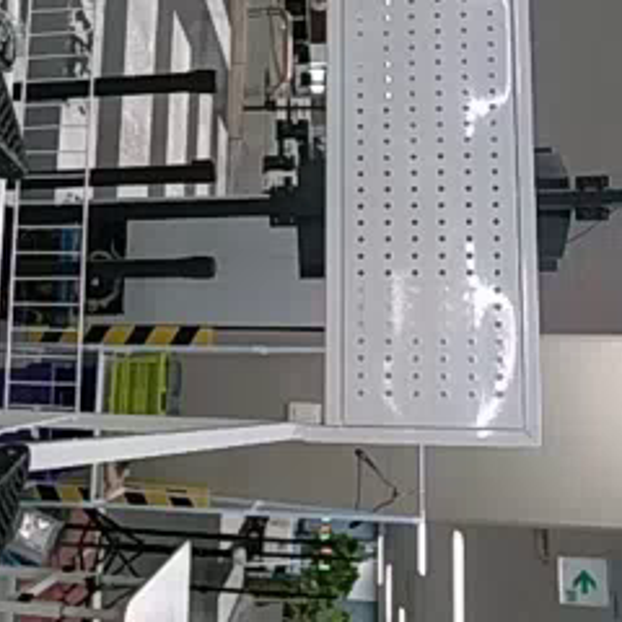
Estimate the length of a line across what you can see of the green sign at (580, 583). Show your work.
True size ≈ 22.5 cm
Opposite edges: (558, 583), (607, 583)
Apparent size = 607 - 558 = 49 px
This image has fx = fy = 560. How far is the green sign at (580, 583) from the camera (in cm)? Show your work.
Distance from the camera = focal length × true size / apparent size = 560 × 22.5 / 49 = 257.1 cm
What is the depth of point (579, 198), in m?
1.364
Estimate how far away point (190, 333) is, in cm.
222.7
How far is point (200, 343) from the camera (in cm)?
220.7
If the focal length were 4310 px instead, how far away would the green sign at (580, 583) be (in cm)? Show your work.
Distance from the camera = focal length × true size / apparent size = 4310 × 22.5 / 49 = 1979.1 cm
